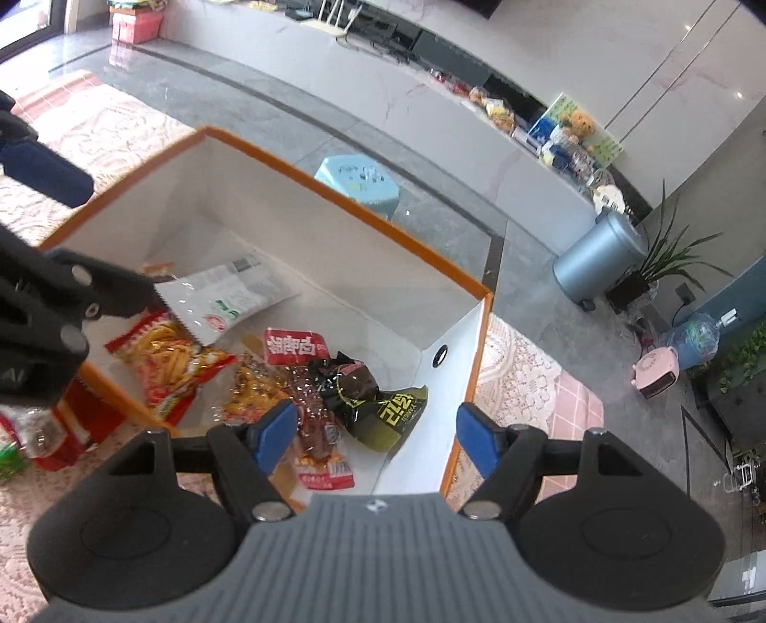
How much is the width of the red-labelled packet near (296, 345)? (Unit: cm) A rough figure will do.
3 cm
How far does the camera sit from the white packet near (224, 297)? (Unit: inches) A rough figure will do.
11 in
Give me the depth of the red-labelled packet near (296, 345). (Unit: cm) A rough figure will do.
28 cm
